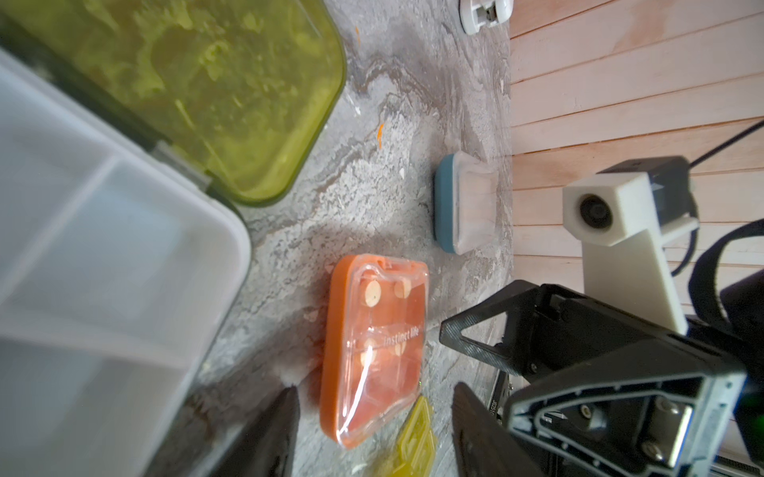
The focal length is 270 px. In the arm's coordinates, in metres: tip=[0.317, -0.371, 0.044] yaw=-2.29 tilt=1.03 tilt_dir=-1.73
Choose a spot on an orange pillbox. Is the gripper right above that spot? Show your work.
Orange pillbox: at (372, 346)
Going straight down, the gripper lands at: (358, 388)
Offset right in the image ≈ 0.008 m
Offset up in the image ≈ 0.012 m
Image right, in the arm's axes = (cos(yaw), sin(yaw)) = (cos(-2.29), sin(-2.29)) = (-0.659, -0.752)
Image up, in the arm's axes = (-sin(yaw), cos(yaw)) = (0.752, -0.659)
Move = offset right * image right + offset up * image up = 0.008 * (-0.659, -0.752) + 0.012 * (0.752, -0.659) = (0.004, -0.014) m
Target = tip + move = (0.317, -0.371) + (0.004, -0.014) = (0.321, -0.385) m
Distance to move = sqrt(0.004^2 + (-0.014)^2) = 0.015 m
Lined up (within 0.02 m)? 0.015 < 0.02, so yes
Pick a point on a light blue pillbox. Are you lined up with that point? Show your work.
Light blue pillbox: at (462, 202)
Going straight down, the gripper lands at: (358, 388)
Offset right in the image ≈ 0.112 m
Offset up in the image ≈ 0.077 m
Image right, in the arm's axes = (cos(yaw), sin(yaw)) = (cos(-2.29), sin(-2.29)) = (-0.659, -0.752)
Image up, in the arm's axes = (-sin(yaw), cos(yaw)) = (0.752, -0.659)
Move = offset right * image right + offset up * image up = 0.112 * (-0.659, -0.752) + 0.077 * (0.752, -0.659) = (-0.016, -0.135) m
Target = tip + move = (0.317, -0.371) + (-0.016, -0.135) = (0.301, -0.506) m
Distance to move = sqrt((-0.016)^2 + (-0.135)^2) = 0.136 m
Lined up (within 0.02 m)? 0.136 >= 0.02, so no
